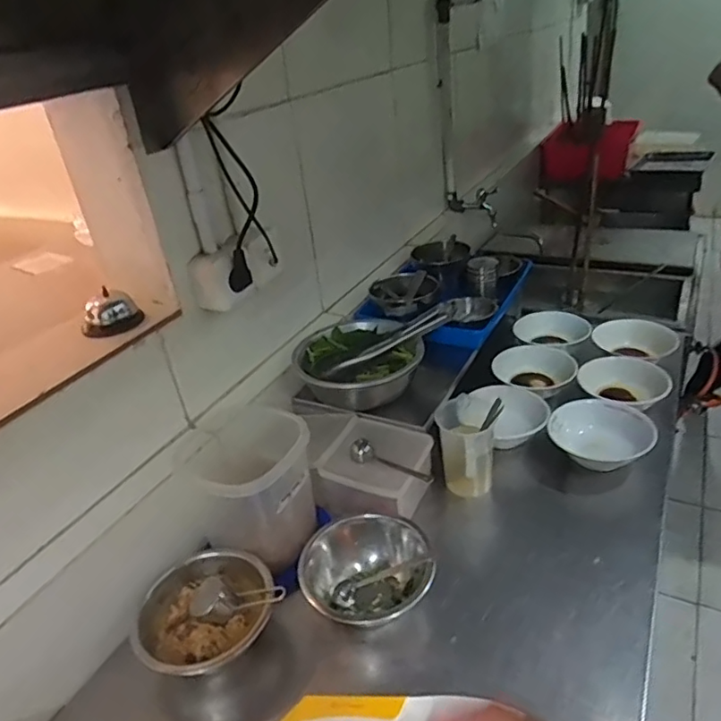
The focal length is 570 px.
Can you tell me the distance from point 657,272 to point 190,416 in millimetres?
1110

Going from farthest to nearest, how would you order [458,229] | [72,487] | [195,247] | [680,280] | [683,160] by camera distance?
1. [683,160]
2. [458,229]
3. [680,280]
4. [195,247]
5. [72,487]

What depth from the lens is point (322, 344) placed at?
100.4 cm

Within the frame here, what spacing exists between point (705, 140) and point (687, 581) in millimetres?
1458

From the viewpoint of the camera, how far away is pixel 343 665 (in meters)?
0.692

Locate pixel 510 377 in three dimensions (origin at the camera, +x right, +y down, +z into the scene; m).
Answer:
(0.282, 0.031, 1.082)

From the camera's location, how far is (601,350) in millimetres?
1060

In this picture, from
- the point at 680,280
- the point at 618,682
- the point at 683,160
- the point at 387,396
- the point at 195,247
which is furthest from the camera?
the point at 683,160

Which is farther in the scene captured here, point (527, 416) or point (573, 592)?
point (527, 416)

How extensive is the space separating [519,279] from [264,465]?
63.8cm

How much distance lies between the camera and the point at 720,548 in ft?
5.283

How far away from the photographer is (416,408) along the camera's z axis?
3.419 feet

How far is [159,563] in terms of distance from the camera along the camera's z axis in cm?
77.0

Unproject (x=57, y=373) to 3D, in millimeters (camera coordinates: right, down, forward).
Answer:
(-368, 16, 699)

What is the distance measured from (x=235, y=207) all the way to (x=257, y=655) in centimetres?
61.0

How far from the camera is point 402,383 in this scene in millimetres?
936

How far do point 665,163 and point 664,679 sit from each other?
5.004 feet

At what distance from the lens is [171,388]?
2.678ft

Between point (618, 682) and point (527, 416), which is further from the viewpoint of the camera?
point (527, 416)

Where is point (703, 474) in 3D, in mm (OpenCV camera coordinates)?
(1066, 355, 1786)

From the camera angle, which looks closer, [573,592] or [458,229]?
[573,592]

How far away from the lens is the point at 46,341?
763 millimetres

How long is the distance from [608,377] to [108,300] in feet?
2.653
